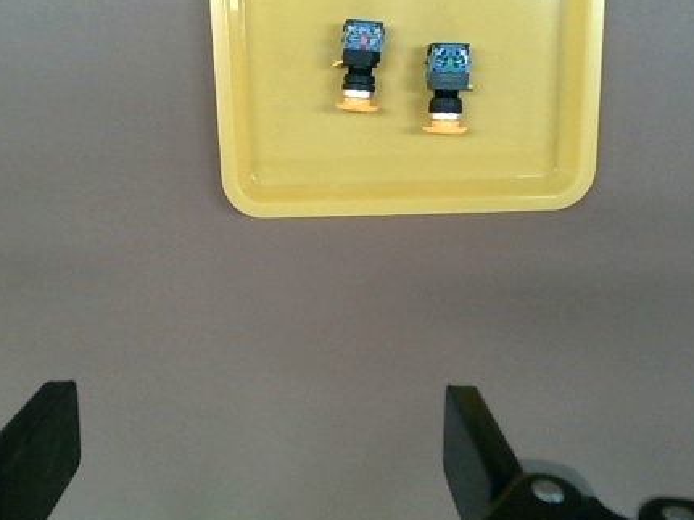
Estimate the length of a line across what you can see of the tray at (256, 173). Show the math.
Physical size ≈ 33.2 cm
Opposite edges: (214, 64), (601, 53)
Size in pixels = √((601 - 214)² + (64 - 53)²) = 387 px
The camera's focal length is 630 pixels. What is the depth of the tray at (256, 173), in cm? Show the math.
Depth = focal length · physical size / size in pixels = 630 · 33.2 / 387 = 54.0 cm
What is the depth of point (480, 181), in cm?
58.1
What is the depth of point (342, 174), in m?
0.587
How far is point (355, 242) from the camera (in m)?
0.597
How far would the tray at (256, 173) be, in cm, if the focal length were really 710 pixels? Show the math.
Depth = focal length · physical size / size in pixels = 710 · 33.2 / 387 = 60.9 cm
